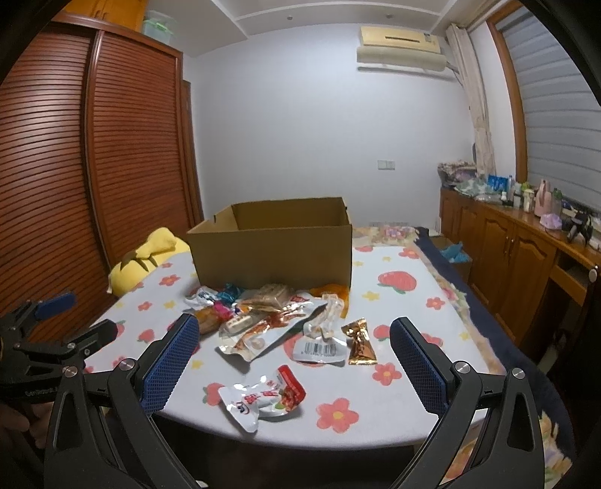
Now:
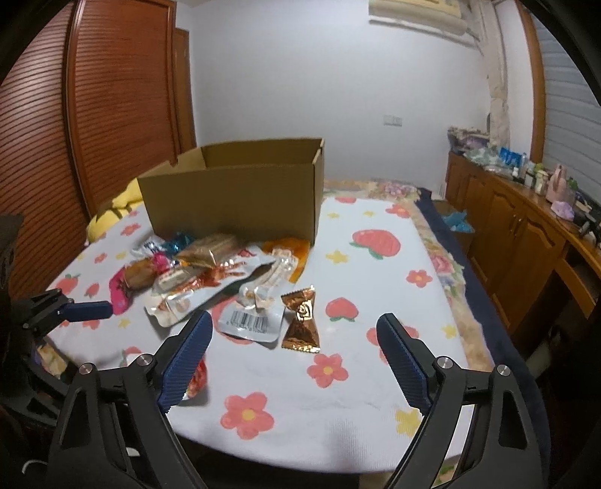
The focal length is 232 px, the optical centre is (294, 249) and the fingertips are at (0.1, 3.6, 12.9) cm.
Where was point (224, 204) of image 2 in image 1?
[275, 259]
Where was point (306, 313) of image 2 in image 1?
[363, 336]
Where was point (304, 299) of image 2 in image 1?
[360, 328]
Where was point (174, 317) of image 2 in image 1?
[252, 354]
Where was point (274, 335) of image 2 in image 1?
[342, 356]
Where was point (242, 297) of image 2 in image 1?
[309, 332]
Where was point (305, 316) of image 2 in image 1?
[364, 338]
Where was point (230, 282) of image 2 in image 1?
[296, 322]
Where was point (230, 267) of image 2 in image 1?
[291, 310]
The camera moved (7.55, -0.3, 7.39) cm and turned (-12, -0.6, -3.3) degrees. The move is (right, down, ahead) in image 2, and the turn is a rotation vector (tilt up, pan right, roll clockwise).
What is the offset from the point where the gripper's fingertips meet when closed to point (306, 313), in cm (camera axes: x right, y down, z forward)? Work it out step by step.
Same point in image 1: (363, 336)
Lens distortion: too large to triangulate
Depth by eye ≈ 21.6 cm
Right of the camera = (x - centre x) × depth / focal length = (306 - 294) × 21.6 / 232 = 1.1 cm
Down from the camera = (y - centre y) × depth / focal length = (313 - 249) × 21.6 / 232 = 6.0 cm
Offset = (right, down, depth) - fingertips = (1.1, 6.0, 21.6) - (0.1, 3.6, 12.9) = (1.0, 2.4, 8.7) cm
Between the fingers? no
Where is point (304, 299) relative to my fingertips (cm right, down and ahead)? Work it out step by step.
Same point in image 1: (360, 328)
Lens distortion: too large to triangulate
Depth by eye ≈ 22.6 cm
Right of the camera = (x - centre x) × depth / focal length = (304 - 294) × 22.6 / 232 = 1.0 cm
Down from the camera = (y - centre y) × depth / focal length = (299 - 249) × 22.6 / 232 = 4.9 cm
Offset = (right, down, depth) - fingertips = (1.0, 4.9, 22.6) - (0.1, 3.6, 12.9) = (0.9, 1.3, 9.7) cm
Between the fingers? no
